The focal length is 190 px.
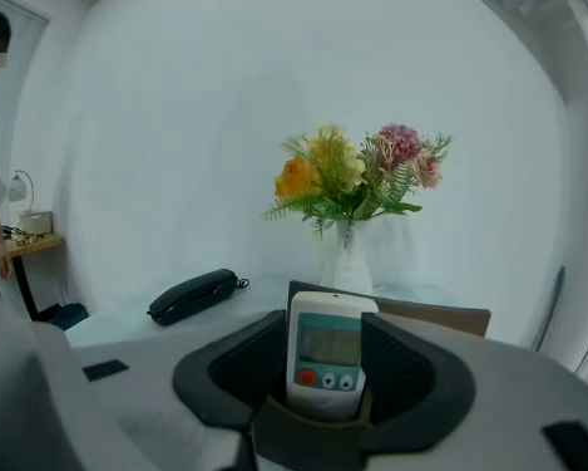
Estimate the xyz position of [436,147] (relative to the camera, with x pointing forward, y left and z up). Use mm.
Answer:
(197, -194, 119)

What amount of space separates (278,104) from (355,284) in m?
0.475

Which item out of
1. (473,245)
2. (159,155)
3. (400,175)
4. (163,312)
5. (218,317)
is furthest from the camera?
(159,155)

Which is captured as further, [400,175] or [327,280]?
[327,280]

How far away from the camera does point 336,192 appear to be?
23.2 centimetres

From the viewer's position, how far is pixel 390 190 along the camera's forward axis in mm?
217

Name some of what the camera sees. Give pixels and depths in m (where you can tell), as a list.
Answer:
- black telephone handset (193, 295): 0.347 m
- white remote control (329, 356)
- brown cardboard holder (448, 320)

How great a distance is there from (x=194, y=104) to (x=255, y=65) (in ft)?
0.711

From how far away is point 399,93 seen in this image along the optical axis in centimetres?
37.1

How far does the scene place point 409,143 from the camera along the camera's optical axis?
19.8 cm

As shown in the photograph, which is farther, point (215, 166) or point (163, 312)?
point (215, 166)

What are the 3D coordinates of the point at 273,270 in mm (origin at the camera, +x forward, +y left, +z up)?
(541, 57, -100)

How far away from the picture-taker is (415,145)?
0.646ft

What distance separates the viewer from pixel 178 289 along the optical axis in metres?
0.340

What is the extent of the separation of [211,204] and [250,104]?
30.1 centimetres

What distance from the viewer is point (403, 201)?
236mm

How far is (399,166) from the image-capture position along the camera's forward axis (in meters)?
0.208

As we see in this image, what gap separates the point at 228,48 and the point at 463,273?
100.7 cm
